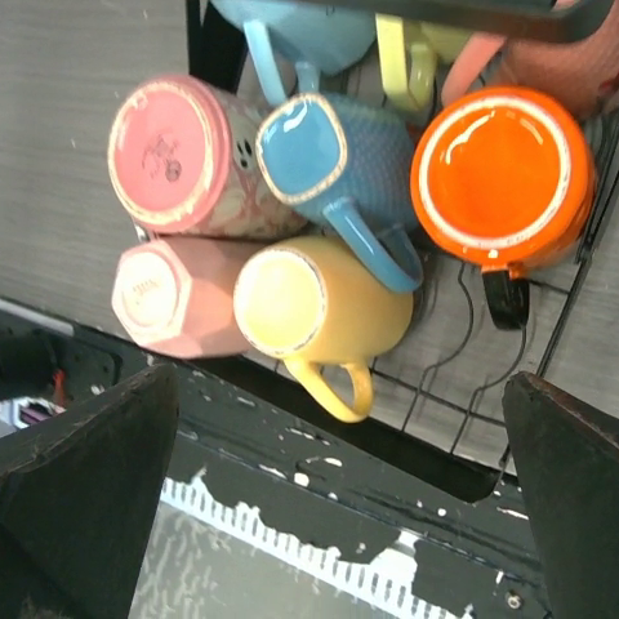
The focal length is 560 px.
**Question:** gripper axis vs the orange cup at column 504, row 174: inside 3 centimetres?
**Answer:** no

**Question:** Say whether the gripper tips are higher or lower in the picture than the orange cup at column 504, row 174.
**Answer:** lower

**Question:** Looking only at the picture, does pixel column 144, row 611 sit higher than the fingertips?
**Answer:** no

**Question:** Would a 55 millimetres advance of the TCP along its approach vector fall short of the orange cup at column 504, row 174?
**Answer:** yes

